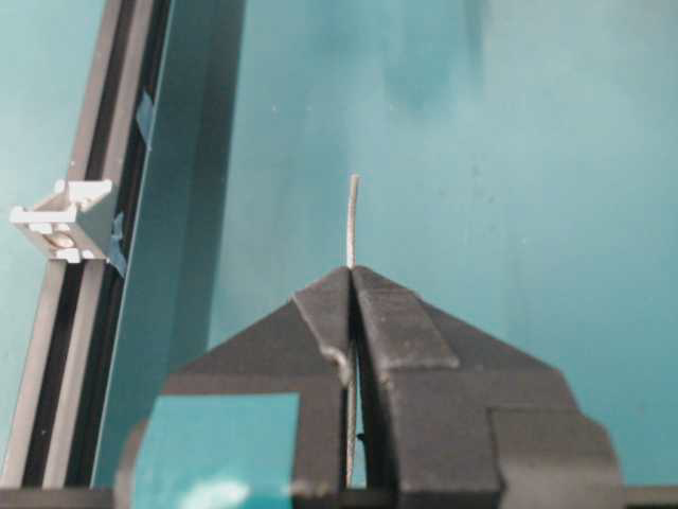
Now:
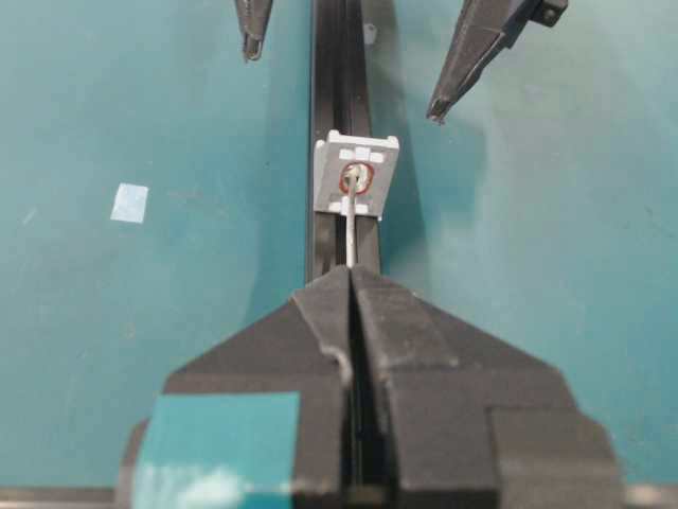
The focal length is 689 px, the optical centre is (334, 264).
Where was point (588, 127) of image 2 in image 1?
[437, 67]
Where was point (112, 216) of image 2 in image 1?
out of view
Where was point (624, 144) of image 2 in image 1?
[474, 84]
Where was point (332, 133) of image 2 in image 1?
[16, 211]
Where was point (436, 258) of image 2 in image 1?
[227, 252]
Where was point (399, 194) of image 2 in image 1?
[206, 182]
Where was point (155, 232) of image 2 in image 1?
out of view
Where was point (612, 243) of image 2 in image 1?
[418, 216]
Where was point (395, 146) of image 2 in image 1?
[72, 220]
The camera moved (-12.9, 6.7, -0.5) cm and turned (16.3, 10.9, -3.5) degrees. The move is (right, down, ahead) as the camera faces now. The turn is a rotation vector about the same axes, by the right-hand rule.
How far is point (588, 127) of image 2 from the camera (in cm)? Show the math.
Same point in image 1: (437, 67)
Lens distortion: small
With the camera's turn undone = (437, 67) rotated by (-16.3, -10.9, 3.5) degrees = (308, 272)
Shift in x = 308 - 588 = -280 px
Pixels from centre = 308 - 334 = -26 px
Depth = (focal length * move right - pixels from centre * move ahead) / shift = (689 * (-12.9) - (-26) * (-0.5)) / (-280) = (-8888.1 - 13) / (-280) = -8901.1 / (-280) = 31.8 cm
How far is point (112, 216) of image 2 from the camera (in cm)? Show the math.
Same point in image 1: out of view, so can't triangulate
Depth by eye ~ 23.3 cm
